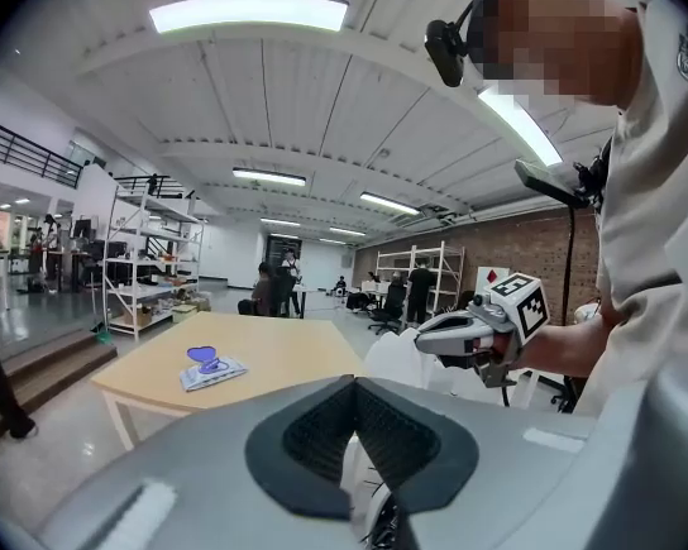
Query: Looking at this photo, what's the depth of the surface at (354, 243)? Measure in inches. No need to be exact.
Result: 239
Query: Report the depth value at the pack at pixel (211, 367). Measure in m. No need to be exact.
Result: 0.54
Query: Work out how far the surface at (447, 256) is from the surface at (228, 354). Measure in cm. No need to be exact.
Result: 446
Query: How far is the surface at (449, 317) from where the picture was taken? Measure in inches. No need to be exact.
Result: 10
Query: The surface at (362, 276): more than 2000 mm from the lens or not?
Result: yes
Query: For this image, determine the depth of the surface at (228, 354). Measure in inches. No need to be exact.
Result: 29
